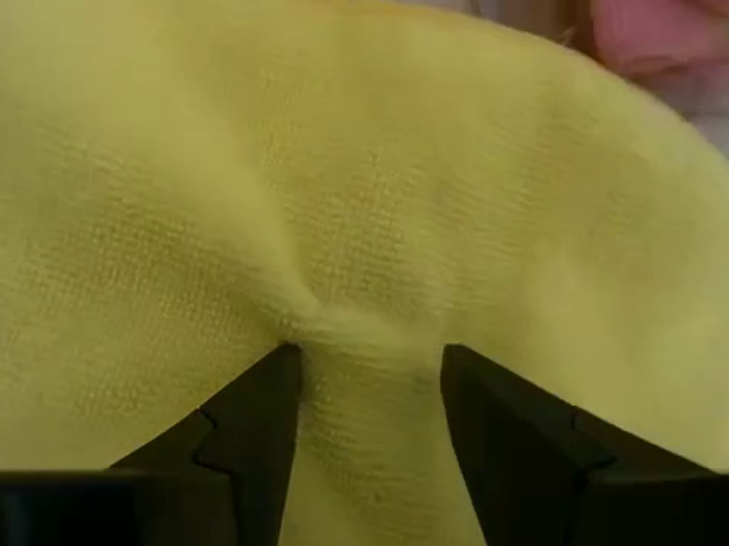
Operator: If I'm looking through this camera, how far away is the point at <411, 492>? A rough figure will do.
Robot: The point at <411, 492> sits about 0.11 m away.
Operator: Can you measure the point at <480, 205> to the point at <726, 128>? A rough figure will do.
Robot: Around 0.10 m.
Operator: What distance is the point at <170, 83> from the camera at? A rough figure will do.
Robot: I'd say 0.11 m.
